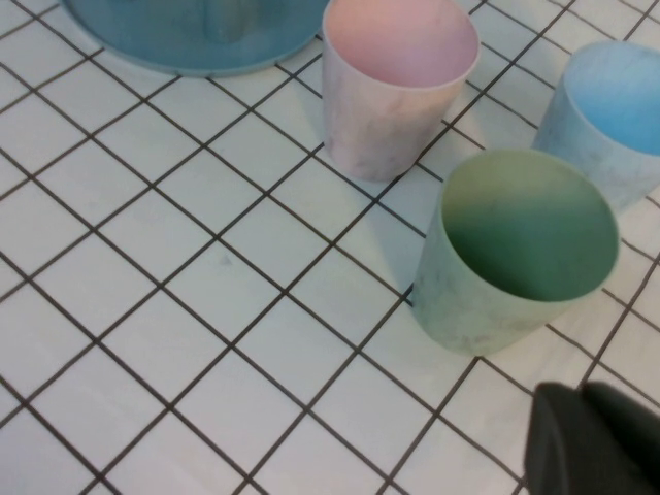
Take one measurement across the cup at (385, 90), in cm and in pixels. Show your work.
True span ≈ 6.8 cm
Endpoints: (323, 90), (459, 90)
Span in the image = 459 - 323 = 136 px
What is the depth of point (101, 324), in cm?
30.0
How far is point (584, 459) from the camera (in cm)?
8.9
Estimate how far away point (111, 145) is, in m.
0.352
